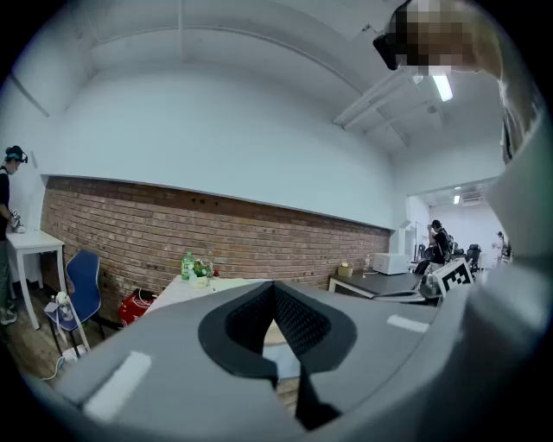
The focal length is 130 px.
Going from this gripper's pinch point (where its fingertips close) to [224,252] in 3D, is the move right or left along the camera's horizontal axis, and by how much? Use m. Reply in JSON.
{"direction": "left", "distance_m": 0.429}

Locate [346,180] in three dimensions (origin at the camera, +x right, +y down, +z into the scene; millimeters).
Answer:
(920, -496, 1511)

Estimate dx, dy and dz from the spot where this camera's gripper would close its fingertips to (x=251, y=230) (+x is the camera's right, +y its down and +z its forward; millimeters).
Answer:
(-219, 41, 1016)

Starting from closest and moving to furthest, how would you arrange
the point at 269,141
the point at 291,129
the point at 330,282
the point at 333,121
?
the point at 269,141
the point at 291,129
the point at 330,282
the point at 333,121

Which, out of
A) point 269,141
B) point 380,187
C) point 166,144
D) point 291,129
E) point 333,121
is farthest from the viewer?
point 380,187

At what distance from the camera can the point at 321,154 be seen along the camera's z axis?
1375 millimetres

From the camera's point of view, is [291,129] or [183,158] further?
[291,129]

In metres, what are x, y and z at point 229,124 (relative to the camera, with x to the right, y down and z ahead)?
(-0.407, -0.847, 0.978)

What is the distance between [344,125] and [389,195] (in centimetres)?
160.3

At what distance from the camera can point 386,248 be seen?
2127 mm

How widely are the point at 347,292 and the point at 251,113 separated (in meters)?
2.09

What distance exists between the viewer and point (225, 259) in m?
1.02

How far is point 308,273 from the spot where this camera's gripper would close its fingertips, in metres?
1.37

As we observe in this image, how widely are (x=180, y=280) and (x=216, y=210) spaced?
619mm

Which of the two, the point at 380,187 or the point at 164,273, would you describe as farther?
the point at 380,187

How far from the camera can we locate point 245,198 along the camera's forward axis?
99.1 cm

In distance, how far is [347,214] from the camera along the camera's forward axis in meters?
1.45

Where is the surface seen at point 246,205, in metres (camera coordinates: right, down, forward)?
(-0.250, -0.119, 1.129)

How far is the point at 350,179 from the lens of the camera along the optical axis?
5.074 feet

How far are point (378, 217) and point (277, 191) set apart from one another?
180.9 cm

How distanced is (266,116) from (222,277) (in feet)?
5.25

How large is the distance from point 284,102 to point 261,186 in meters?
1.19

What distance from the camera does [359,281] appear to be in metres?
1.15

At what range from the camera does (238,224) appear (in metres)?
1.09

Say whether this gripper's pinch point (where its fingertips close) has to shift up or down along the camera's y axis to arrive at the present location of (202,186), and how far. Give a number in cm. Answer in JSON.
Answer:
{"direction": "up", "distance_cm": 29.2}

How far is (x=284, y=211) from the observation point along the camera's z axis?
50.08 inches

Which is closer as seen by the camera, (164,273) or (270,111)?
(164,273)
